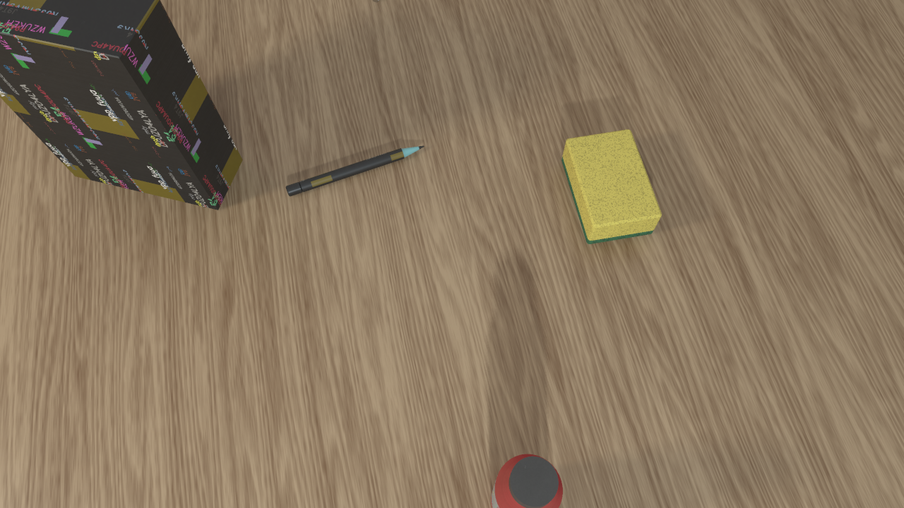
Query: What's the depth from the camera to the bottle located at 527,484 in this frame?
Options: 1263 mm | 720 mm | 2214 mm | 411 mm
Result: 411 mm
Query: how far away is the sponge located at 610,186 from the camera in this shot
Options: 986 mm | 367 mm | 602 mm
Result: 602 mm
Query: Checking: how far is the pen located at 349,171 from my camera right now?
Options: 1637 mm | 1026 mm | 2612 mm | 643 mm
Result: 643 mm
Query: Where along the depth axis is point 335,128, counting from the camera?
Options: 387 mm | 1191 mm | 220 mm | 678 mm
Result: 678 mm
